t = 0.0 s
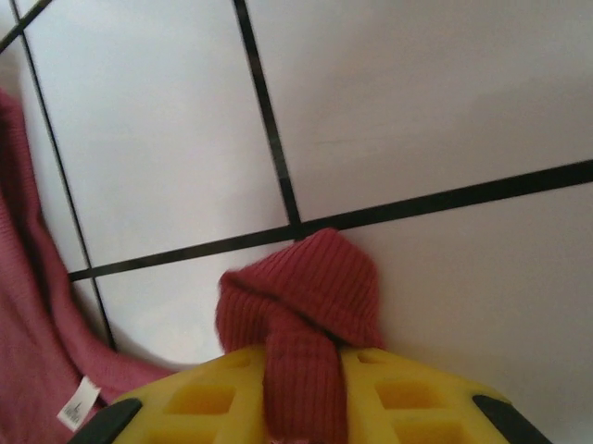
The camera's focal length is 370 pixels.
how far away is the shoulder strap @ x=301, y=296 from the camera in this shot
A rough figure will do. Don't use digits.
Eight centimetres
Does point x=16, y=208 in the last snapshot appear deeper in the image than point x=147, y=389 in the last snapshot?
Yes
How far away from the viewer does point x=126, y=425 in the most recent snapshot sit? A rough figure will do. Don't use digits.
Six centimetres
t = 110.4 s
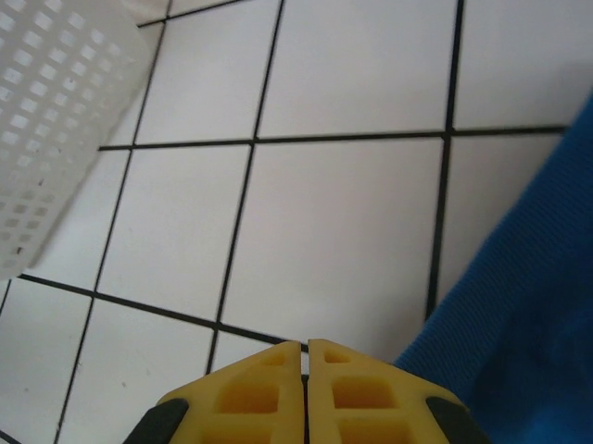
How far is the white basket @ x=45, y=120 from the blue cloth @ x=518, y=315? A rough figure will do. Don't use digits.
Twenty-five centimetres
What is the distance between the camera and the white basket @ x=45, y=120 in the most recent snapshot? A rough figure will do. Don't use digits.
Twenty-one centimetres
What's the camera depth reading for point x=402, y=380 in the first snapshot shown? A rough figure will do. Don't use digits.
Seven centimetres
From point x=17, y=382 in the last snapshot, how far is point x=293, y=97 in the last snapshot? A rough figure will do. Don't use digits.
Twenty-six centimetres
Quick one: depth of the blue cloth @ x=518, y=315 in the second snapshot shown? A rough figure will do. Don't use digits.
Thirteen centimetres
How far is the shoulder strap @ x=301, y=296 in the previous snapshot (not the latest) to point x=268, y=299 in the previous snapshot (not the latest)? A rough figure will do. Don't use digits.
One centimetre
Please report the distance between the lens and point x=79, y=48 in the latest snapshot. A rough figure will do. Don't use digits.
Twenty centimetres
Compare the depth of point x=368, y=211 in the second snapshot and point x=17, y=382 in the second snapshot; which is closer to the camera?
Point x=368, y=211 in the second snapshot
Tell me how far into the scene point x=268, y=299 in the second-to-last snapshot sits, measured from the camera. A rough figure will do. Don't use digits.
Nine centimetres
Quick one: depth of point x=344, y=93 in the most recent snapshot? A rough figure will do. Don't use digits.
Eighteen centimetres
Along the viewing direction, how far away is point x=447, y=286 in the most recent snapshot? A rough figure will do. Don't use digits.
Fourteen centimetres
